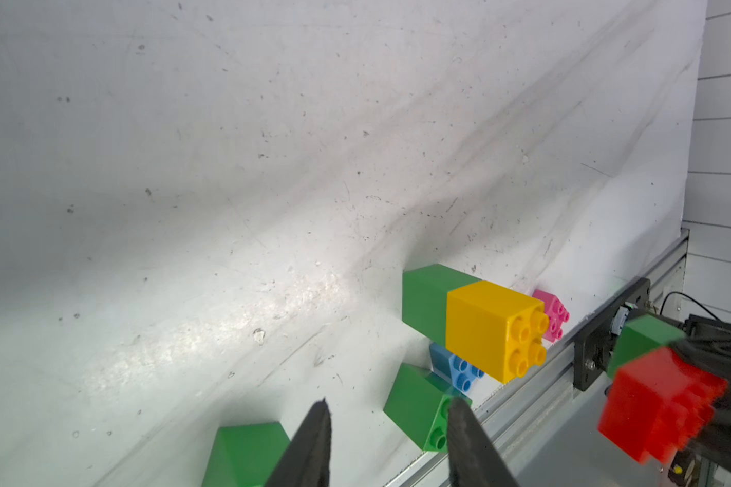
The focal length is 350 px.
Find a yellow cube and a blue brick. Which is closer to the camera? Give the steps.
Yellow cube: pixel (497, 320), depth ≈ 16.8 cm
Blue brick: pixel (452, 369), depth ≈ 23.5 cm
Compare the depths: 16.8 < 23.5
Closer: yellow cube
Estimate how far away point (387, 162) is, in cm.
20.1
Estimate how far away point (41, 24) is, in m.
0.111
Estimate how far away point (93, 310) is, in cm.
13.0
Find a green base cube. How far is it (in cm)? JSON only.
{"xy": [247, 450], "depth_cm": 15.6}
